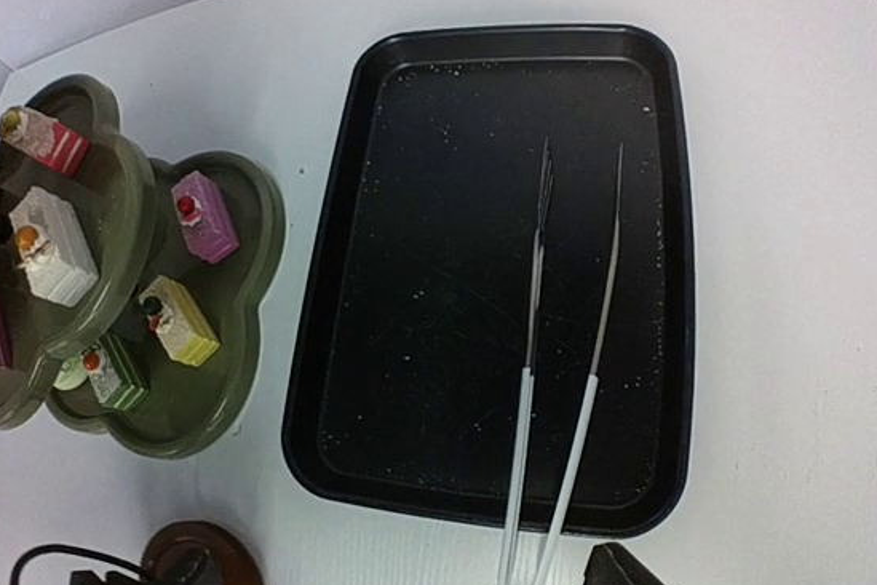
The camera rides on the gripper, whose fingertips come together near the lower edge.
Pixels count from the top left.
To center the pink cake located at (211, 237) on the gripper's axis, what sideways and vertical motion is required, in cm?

left 13.9 centimeters, down 4.0 centimeters

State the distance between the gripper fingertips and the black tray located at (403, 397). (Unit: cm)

24.8 centimeters

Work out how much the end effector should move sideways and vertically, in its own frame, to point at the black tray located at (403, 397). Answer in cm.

right 0.1 centimeters, down 11.7 centimeters

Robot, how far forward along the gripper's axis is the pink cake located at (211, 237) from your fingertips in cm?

30.5 centimeters

